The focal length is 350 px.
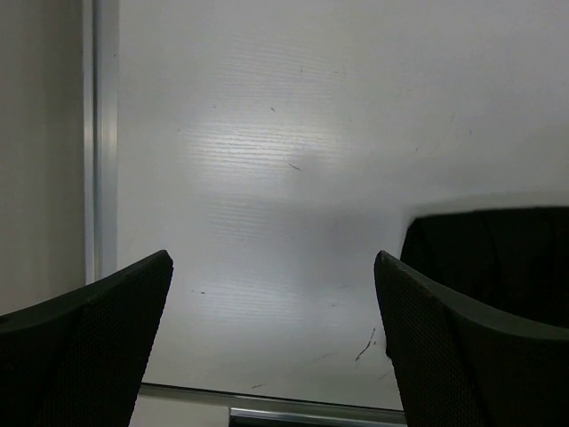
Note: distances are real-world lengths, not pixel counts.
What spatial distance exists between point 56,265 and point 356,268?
0.312 m

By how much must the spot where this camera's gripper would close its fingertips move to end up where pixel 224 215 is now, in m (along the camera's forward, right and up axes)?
(0.198, -0.054, 0.018)

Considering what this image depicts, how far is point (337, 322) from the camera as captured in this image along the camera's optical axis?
1.169 feet

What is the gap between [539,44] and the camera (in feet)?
1.010

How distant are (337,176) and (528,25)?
0.699 feet

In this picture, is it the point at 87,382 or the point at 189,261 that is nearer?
the point at 87,382

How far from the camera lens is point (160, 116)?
33.7cm

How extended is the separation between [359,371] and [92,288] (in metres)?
0.327

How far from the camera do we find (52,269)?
1.186 ft

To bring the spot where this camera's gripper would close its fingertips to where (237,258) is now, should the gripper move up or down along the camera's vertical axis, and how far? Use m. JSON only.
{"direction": "down", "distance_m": 0.025}

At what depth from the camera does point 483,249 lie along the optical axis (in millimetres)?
325

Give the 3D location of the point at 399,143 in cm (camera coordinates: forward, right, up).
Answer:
(32.8, 10.8, 6.9)

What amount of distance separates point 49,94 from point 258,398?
0.374 m

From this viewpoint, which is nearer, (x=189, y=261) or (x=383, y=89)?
(x=383, y=89)

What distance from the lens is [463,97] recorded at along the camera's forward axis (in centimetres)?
31.8

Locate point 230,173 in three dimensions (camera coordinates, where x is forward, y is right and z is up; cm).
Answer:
(34.1, -5.3, 4.2)

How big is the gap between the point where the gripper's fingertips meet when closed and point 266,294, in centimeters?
21.7

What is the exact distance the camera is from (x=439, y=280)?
0.334 m

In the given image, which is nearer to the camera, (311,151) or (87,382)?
(87,382)

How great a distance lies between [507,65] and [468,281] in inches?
7.91

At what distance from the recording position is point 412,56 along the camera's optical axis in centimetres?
31.6

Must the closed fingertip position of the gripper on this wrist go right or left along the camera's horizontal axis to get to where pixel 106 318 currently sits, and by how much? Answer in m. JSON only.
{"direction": "left", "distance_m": 0.043}

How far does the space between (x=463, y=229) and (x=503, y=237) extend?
36 mm

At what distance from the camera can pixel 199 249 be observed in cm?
35.4

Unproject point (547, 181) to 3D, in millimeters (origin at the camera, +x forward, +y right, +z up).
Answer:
(324, 247, 34)
